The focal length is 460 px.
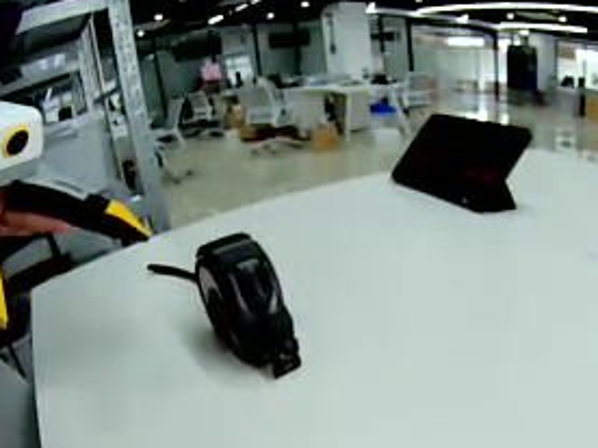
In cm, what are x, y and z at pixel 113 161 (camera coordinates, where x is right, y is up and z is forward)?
(-55.5, 21.9, 132.2)

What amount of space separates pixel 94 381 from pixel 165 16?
6364mm

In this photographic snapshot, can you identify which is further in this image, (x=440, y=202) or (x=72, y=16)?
(x=72, y=16)

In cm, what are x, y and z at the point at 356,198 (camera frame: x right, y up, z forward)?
(8.4, 4.0, 68.3)

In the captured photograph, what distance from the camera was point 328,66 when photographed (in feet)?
19.772

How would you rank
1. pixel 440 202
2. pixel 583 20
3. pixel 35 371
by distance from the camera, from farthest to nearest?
pixel 583 20
pixel 440 202
pixel 35 371

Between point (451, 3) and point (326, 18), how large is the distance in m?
1.802

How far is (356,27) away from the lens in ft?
19.202

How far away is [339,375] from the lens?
0.292 m

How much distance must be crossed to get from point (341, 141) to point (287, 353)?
4.309 m

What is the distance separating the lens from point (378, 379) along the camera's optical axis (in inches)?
11.12

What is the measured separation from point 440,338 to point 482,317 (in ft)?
0.152

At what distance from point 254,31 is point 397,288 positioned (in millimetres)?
6235

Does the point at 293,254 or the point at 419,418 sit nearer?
the point at 419,418

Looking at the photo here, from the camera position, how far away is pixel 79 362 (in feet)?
1.183

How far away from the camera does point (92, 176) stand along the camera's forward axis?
4.197 feet

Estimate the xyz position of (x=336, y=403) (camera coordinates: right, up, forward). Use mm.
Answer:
(23, -110, 266)

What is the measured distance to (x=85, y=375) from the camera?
0.339m

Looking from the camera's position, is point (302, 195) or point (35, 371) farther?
point (302, 195)

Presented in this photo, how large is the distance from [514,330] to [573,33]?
263.21 inches

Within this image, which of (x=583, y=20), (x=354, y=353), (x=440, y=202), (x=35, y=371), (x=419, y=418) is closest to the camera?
(x=419, y=418)

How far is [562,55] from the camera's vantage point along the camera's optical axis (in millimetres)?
5102

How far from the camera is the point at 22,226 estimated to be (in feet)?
1.156
